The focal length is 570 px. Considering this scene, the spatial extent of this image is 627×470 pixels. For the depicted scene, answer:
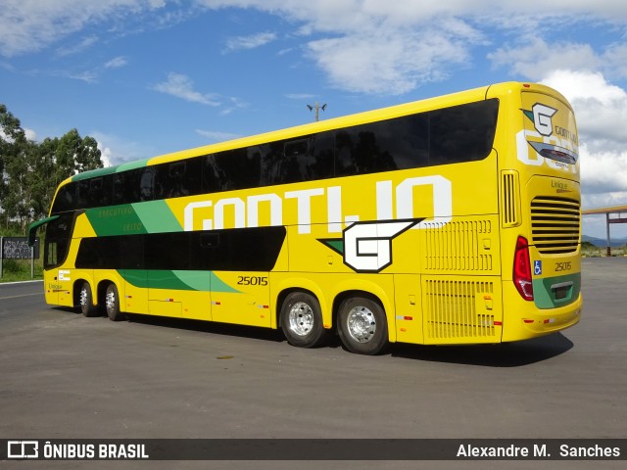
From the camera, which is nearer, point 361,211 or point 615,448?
point 615,448

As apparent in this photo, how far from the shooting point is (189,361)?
9211 mm

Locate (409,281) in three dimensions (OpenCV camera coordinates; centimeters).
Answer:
(146, 70, 860)

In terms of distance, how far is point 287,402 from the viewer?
6.51m

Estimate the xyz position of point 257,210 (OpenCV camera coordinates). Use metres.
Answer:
(-1.08, -0.48, 10.94)

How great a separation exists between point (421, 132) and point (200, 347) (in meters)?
5.72

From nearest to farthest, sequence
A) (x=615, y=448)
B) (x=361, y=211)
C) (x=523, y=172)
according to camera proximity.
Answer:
(x=615, y=448) → (x=523, y=172) → (x=361, y=211)

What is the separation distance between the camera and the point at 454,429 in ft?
17.7

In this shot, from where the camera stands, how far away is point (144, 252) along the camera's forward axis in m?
13.7

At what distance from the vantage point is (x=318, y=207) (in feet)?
32.3

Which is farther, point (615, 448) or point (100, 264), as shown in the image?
point (100, 264)

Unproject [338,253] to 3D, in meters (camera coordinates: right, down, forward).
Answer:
(0.42, 0.31, 9.59)

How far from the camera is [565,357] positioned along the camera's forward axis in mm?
8859

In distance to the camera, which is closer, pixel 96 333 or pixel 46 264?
pixel 96 333

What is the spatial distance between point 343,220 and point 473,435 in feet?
15.9

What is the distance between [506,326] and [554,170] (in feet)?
7.88

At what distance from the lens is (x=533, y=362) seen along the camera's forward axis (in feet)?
28.1

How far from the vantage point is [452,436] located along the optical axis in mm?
5195

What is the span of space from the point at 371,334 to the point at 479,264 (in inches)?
92.6

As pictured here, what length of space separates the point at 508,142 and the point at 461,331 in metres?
2.66

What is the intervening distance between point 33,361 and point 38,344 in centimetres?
205

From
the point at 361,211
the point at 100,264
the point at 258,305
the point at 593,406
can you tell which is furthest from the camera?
the point at 100,264

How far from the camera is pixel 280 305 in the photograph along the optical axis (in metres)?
10.7
